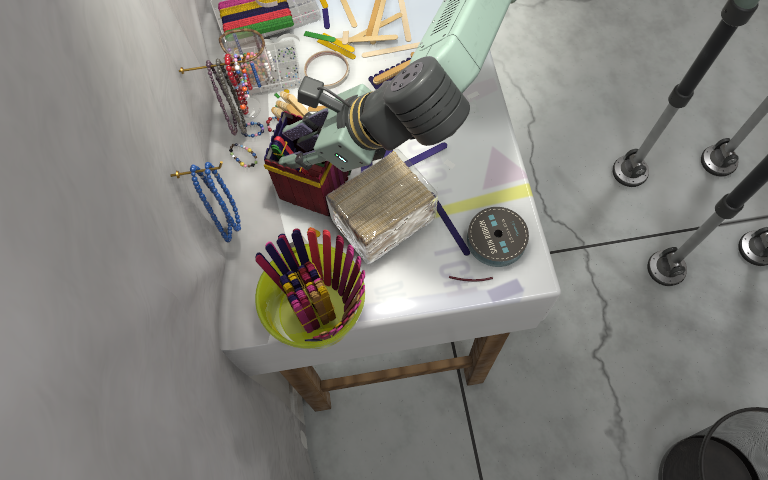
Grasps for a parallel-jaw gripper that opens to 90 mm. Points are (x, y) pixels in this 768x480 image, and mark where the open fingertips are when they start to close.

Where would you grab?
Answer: [[468, 222], [512, 266]]

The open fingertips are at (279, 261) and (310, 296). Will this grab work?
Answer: No

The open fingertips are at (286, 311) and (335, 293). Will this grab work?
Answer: Yes

